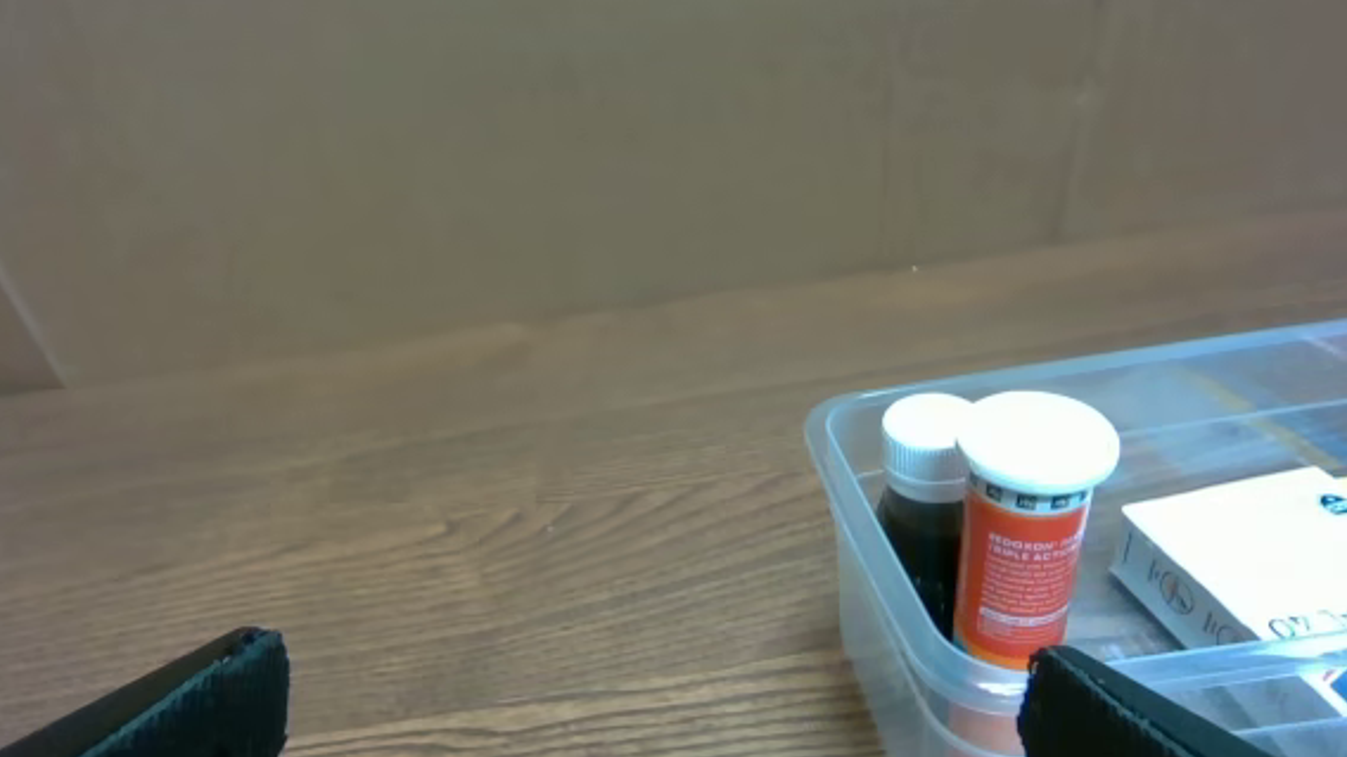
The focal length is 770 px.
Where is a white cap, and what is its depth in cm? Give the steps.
Position in the image: (921, 421)
Edges: (926, 395), (926, 501)
Size in the image = 501 - 395 = 106 px
Real size ≈ 3.2 cm
Distance = focal length · real size / size in the image = 770 · 3.2 / 106 = 23.2 cm
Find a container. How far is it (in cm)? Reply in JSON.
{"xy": [1243, 406], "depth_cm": 28.3}
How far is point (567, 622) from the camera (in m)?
0.329
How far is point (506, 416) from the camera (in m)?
0.486
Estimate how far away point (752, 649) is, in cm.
30.5
